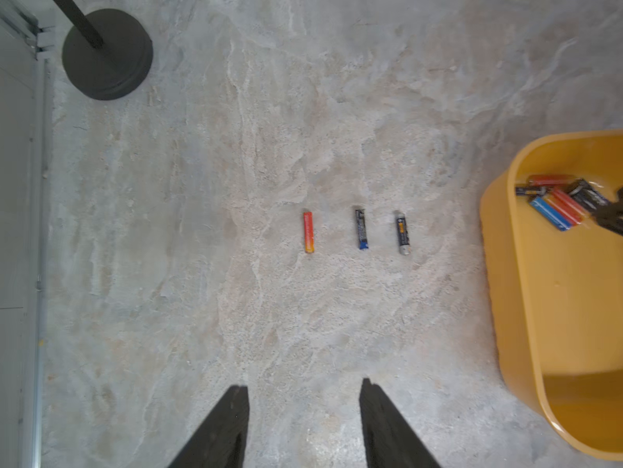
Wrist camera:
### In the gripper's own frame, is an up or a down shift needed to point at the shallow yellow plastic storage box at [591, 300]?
down

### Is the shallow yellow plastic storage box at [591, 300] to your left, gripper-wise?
No

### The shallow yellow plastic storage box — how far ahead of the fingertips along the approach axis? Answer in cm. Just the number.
14.7

